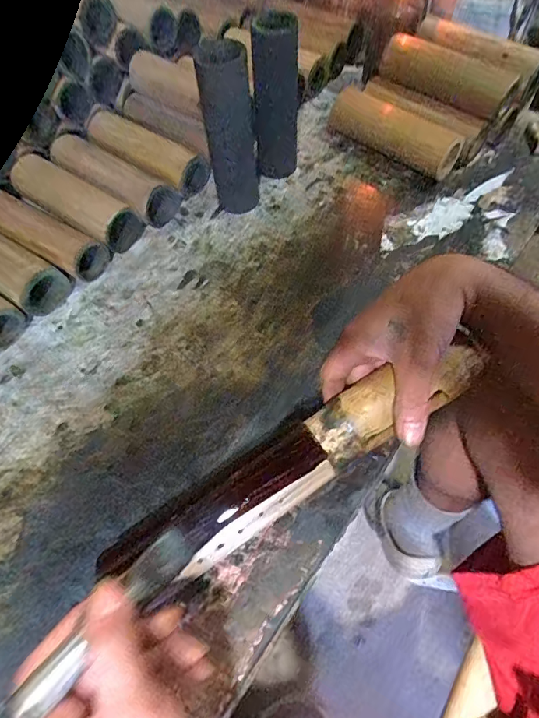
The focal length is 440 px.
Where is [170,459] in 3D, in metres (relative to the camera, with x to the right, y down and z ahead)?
(-0.089, 0.090, 0.395)

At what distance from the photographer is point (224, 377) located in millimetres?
436

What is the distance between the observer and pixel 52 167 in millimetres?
541

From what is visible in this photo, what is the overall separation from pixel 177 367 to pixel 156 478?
0.369ft

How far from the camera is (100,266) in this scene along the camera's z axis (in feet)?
1.650

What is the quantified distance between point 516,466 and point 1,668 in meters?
0.424

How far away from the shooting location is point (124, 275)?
51.1 centimetres

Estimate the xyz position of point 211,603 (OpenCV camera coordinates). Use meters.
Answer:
(-0.044, 0.185, 0.331)

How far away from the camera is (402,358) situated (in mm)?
309

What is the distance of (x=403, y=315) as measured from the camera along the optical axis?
0.306 metres

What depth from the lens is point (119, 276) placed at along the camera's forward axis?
1.675 ft

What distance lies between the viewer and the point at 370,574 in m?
0.820

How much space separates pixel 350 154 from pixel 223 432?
0.424 meters

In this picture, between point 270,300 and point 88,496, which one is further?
point 270,300

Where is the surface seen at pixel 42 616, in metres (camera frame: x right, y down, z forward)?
(-0.172, 0.195, 0.334)

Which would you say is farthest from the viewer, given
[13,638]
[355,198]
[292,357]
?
[355,198]

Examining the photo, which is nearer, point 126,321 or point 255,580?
point 255,580

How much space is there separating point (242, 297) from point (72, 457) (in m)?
0.235

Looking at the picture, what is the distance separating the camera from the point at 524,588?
38.3 cm

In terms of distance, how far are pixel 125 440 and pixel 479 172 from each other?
547 mm

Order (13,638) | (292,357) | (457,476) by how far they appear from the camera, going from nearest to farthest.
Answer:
(13,638), (292,357), (457,476)

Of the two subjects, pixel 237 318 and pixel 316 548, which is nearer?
pixel 316 548

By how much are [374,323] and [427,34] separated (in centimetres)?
49.0
